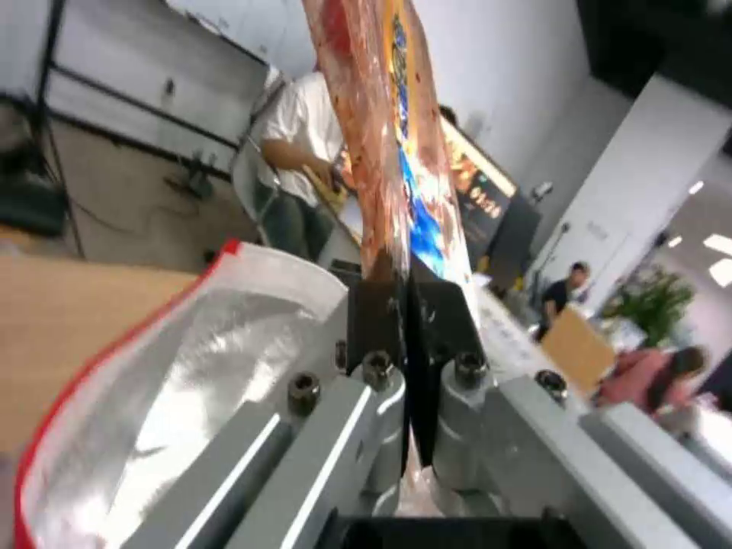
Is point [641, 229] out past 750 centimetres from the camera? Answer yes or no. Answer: no
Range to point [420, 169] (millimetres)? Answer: 161 millimetres
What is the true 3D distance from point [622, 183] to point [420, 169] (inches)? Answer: 214.7 inches
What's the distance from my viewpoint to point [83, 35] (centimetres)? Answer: 210.7 centimetres
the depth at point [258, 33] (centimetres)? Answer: 255.3 centimetres
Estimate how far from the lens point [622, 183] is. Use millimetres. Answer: 4541 millimetres
